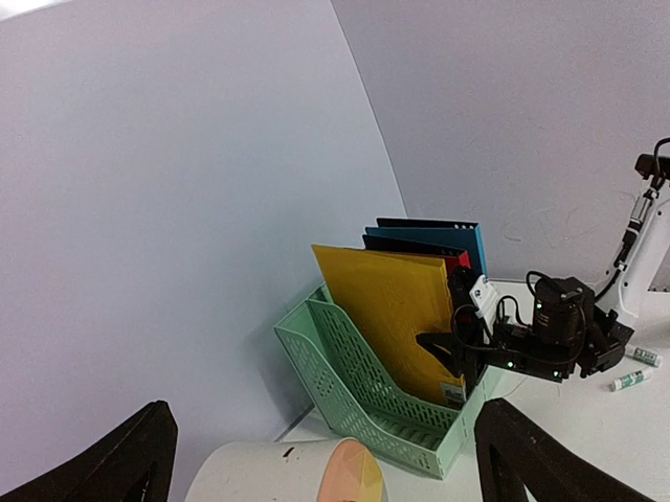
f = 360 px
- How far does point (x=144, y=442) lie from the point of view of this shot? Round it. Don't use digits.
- Eight centimetres
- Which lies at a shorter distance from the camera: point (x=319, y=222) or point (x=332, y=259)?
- Point (x=332, y=259)
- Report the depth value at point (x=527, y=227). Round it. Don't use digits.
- Seventy-nine centimetres
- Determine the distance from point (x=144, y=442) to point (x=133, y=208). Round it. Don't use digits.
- Fifty centimetres
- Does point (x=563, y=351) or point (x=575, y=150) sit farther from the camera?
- Point (x=575, y=150)
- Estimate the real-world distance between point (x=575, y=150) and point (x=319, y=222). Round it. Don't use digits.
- Sixty centimetres
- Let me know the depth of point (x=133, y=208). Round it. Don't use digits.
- Forty-nine centimetres
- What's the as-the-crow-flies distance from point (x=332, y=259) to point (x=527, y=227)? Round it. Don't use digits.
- Fifty-six centimetres
